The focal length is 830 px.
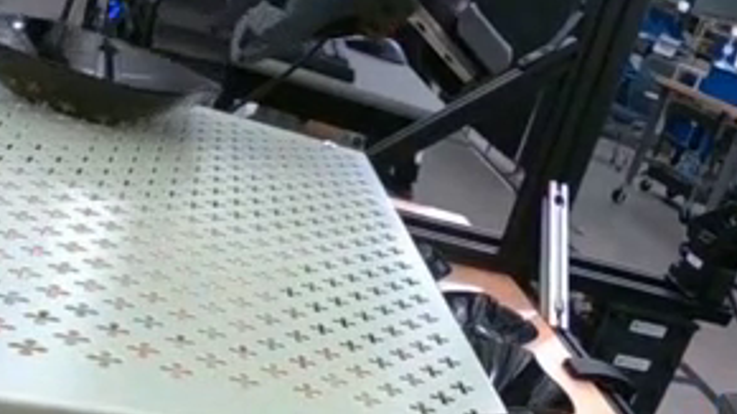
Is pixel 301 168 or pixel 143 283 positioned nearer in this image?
pixel 143 283

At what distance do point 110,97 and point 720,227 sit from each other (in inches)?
28.42

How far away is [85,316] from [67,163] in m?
0.118

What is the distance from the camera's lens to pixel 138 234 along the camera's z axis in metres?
0.289

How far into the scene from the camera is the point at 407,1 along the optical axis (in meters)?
0.376

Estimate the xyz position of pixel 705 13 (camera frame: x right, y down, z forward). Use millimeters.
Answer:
(1950, -1137, 4609)

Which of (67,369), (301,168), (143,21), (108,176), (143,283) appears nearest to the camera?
(67,369)

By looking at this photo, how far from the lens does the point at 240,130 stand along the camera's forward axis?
0.458m

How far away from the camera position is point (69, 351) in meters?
0.210

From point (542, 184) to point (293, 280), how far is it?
0.574m

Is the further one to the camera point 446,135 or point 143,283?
point 446,135

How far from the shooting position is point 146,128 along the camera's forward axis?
0.409 m

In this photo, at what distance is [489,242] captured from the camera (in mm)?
873

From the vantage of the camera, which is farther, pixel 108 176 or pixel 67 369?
pixel 108 176

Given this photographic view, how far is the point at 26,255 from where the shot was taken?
252 millimetres

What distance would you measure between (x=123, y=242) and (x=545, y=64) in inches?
22.90

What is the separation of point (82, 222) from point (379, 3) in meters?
0.166

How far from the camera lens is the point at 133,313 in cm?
23.6

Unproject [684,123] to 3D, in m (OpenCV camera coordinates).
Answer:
(1.747, -0.476, 4.379)

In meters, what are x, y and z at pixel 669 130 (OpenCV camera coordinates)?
(1.677, -0.436, 4.430)

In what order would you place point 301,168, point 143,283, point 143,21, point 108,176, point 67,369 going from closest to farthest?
point 67,369
point 143,283
point 108,176
point 301,168
point 143,21

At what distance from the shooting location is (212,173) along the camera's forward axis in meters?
0.376

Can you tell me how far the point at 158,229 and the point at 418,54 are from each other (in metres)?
0.168
